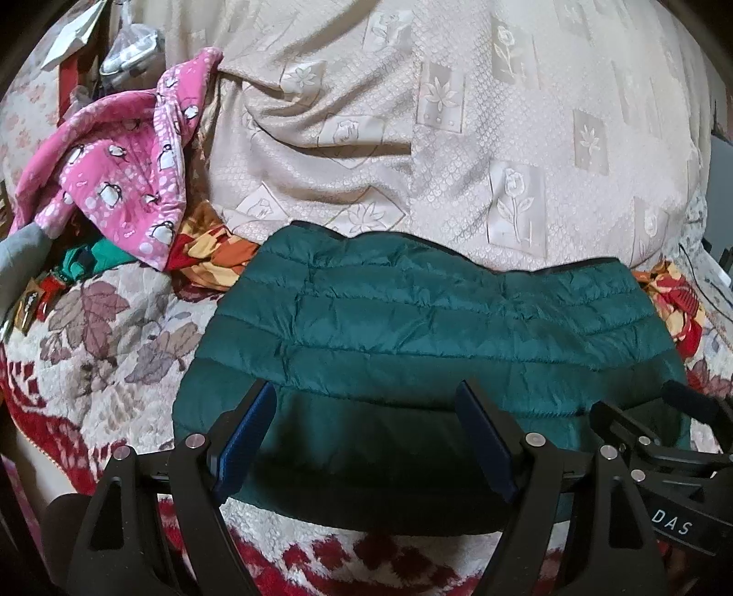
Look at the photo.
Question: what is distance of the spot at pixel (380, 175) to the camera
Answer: 42.5 centimeters

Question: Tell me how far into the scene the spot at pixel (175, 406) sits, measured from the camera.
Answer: 13.7 centimeters

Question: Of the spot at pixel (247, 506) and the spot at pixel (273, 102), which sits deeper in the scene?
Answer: the spot at pixel (273, 102)

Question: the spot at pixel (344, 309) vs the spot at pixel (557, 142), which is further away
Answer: the spot at pixel (557, 142)

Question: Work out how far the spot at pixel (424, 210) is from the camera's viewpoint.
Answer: 42.7 centimeters

